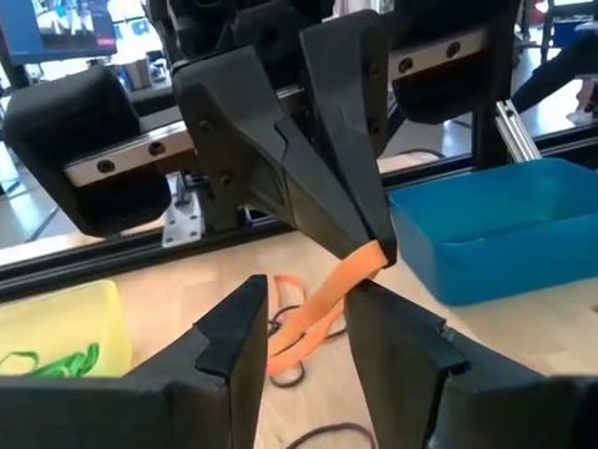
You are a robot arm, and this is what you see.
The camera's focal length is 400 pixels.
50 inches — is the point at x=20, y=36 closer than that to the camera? yes
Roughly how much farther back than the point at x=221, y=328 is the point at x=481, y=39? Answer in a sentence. The front-to-back separation from the point at x=221, y=328 back to the point at x=481, y=39 is 3.6 inches.
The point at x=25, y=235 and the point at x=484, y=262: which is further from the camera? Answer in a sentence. Between the point at x=484, y=262 and the point at x=25, y=235, the one that lies farther from the camera is the point at x=25, y=235.
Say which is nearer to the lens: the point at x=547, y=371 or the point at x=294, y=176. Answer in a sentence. Comparing how far the point at x=547, y=371 and the point at x=294, y=176 are from the camera, the nearer is the point at x=294, y=176.
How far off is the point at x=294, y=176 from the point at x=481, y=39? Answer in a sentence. The real-world distance between the point at x=481, y=39 and the point at x=294, y=176 is approximately 4.3 inches.
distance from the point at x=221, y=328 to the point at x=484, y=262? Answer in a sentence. The distance separating the point at x=221, y=328 and the point at x=484, y=262 is roughly 11.8 inches.
